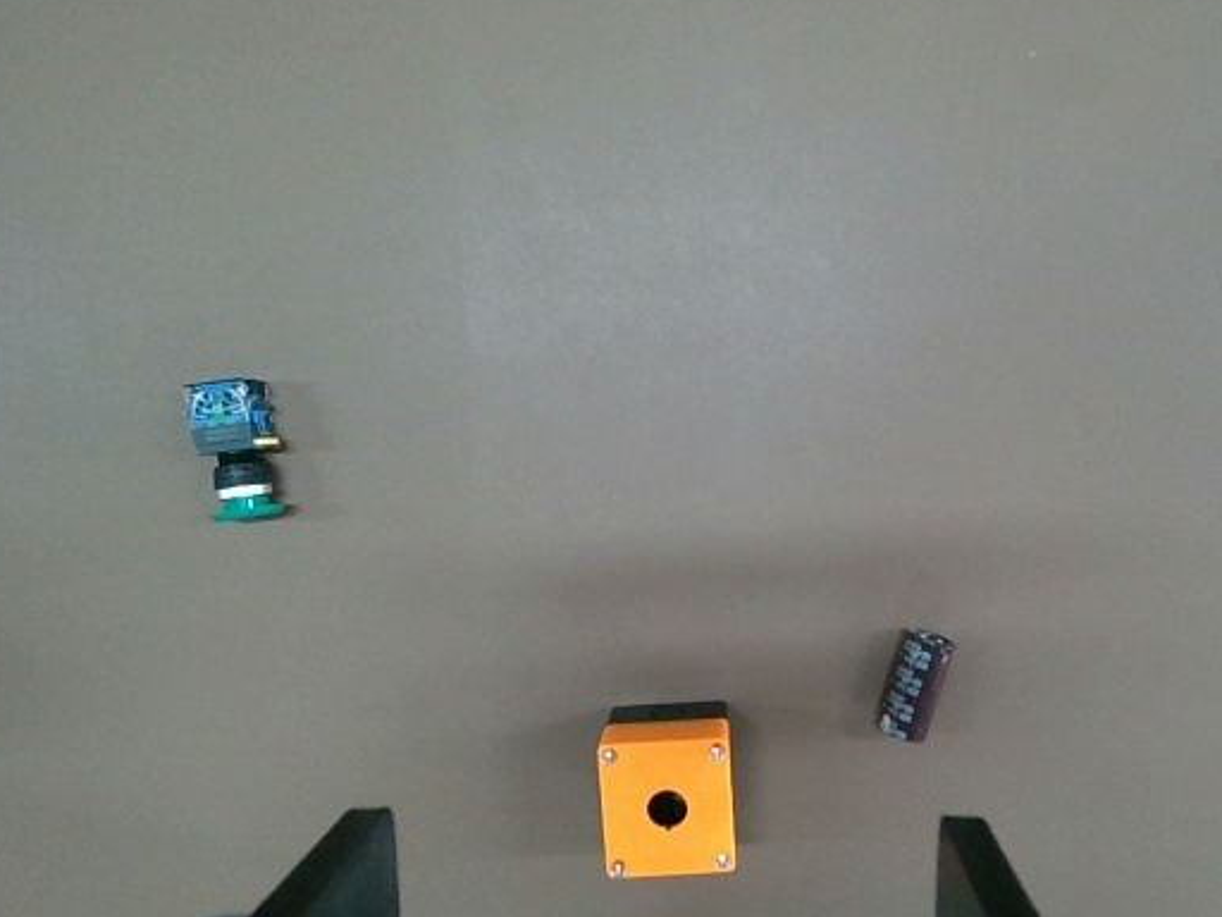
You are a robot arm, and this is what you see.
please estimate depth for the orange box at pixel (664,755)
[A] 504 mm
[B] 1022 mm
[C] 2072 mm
A
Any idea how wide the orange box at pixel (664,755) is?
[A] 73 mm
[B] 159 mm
A
